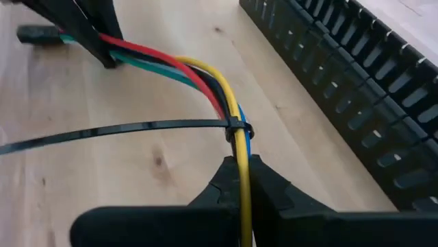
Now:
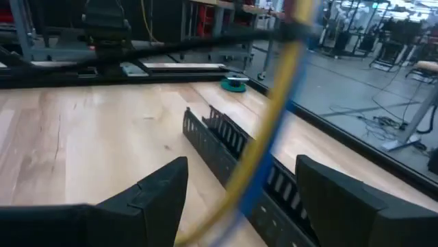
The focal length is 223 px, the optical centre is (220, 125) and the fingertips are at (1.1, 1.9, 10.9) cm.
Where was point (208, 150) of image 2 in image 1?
[286, 34]
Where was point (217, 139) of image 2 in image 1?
[311, 15]
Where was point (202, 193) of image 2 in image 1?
[278, 105]
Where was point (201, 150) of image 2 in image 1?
[272, 33]
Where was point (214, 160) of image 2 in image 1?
[296, 51]
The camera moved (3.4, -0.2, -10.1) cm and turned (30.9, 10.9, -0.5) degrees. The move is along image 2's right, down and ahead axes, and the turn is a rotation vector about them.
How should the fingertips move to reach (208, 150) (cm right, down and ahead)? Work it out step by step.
Match in image 1: (286, 34)
Lens distortion: small
Without the rotation = (286, 34) rotated by (-30.9, -10.9, 0.5) degrees = (238, 161)
Shift in x = 238 - 208 = 30 px
Pixels from centre = 238 - 220 = 18 px
Depth = (focal length * move right - pixels from centre * move ahead) / shift = (223 * 3.4 - 18 * (-10.1)) / 30 = (758.2 - (-181.8)) / 30 = 940 / 30 = 31.3 cm
Right of the camera = (x - centre x) * depth / focal length = (208 - 220) * 31.3 / 223 = -1.7 cm
Down from the camera = (y - centre y) * depth / focal length = (150 - 125) * 31.3 / 223 = 3.5 cm
From the fingertips = (right, down, depth) - fingertips = (-1.7, 3.5, 31.3) - (1.1, 1.9, 10.9) = (-2.8, 1.6, 20.4) cm
Between the fingers? no
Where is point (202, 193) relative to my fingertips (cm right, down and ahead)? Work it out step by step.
Match in image 1: (278, 105)
Lens distortion: small
Without the rotation = (278, 105) rotated by (-30.9, -10.9, 0.5) degrees = (237, 232)
Shift in y = 232 - 193 = 39 px
Pixels from centre = 232 - 125 = 107 px
Depth = (focal length * move down - pixels from centre * move ahead) / shift = (223 * (-0.2) - 107 * (-10.1)) / 39 = (-44.6 - (-1080.7)) / 39 = 1036.1 / 39 = 26.6 cm
Right of the camera = (x - centre x) * depth / focal length = (202 - 220) * 26.6 / 223 = -2.1 cm
Down from the camera = (y - centre y) * depth / focal length = (193 - 125) * 26.6 / 223 = 8.1 cm
From the fingertips = (right, down, depth) - fingertips = (-2.1, 8.1, 26.6) - (1.1, 1.9, 10.9) = (-3.2, 6.2, 15.7) cm
Between the fingers? no
